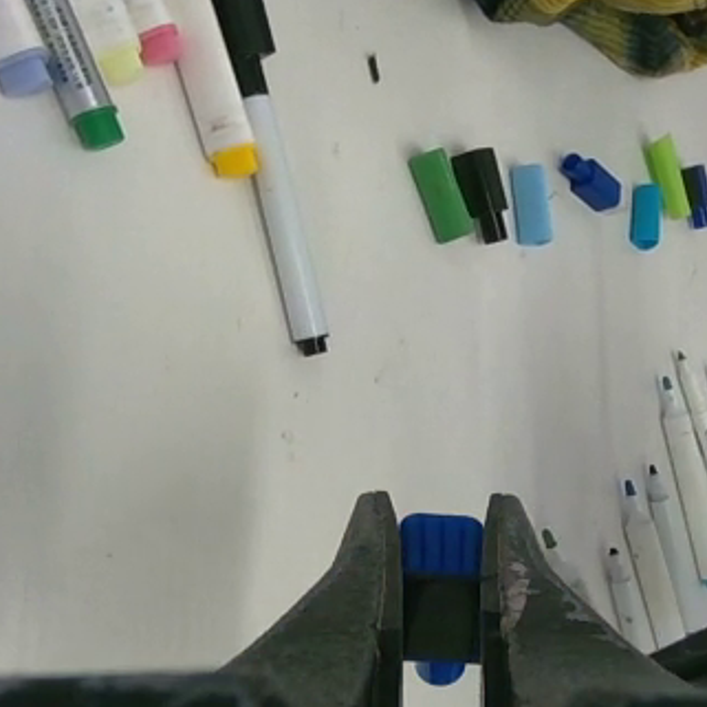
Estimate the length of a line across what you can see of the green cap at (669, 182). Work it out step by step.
Physical size: about 3.9 cm
Edge pixels: (656, 141), (681, 216)
Size in pixels = sqrt((681 - 656)^2 + (216 - 141)^2) = 79 px
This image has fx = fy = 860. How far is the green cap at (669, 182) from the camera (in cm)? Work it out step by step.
Depth = focal length * physical size / size in pixels = 860 * 3.9 / 79 = 42.5 cm
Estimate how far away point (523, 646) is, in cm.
8.5
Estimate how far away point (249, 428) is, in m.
0.227
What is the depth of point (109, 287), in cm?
19.9
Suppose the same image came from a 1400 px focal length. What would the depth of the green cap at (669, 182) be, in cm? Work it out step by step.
Depth = focal length * physical size / size in pixels = 1400 * 3.9 / 79 = 69.1 cm
